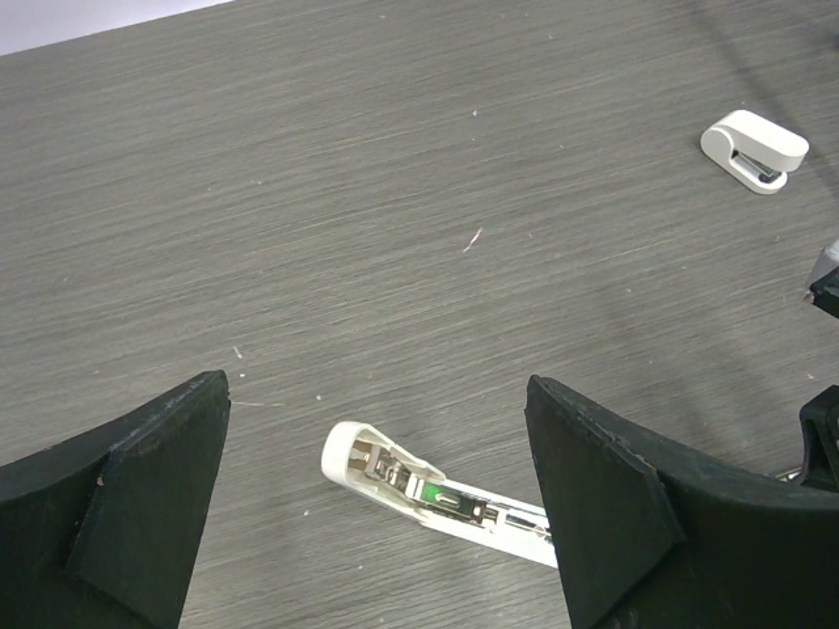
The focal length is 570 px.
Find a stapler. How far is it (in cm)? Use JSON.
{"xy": [750, 144], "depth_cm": 40.0}
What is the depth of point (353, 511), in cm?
34.2
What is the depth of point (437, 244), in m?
0.417
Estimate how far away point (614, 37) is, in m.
0.493
